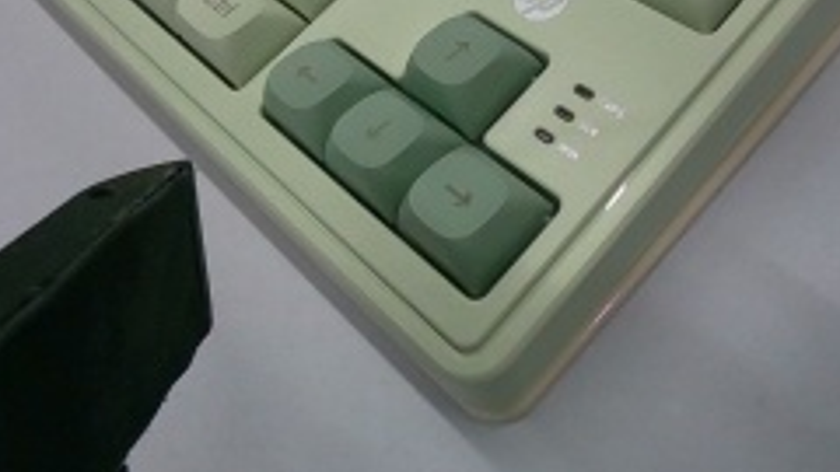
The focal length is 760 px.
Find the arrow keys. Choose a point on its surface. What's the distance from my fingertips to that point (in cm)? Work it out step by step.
Where the fingertips would meet: at (562, 176), depth ≈ 11.2 cm
Arrow keys: at (407, 141), depth ≈ 11.9 cm
Forward = object depth − fingertip depth = 11.9 − 11.2 = 0.7 cm
Right of the fingertips ≈ -2.4 cm
Down from the fingertips ≈ -0.5 cm
Total distance = √(forward² + right² + down²) = √(0.7² + (-2.4)² + (-0.5)²) = 2.5 cm
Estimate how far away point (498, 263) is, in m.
0.111
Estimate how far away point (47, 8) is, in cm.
19.8
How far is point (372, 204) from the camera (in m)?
0.121
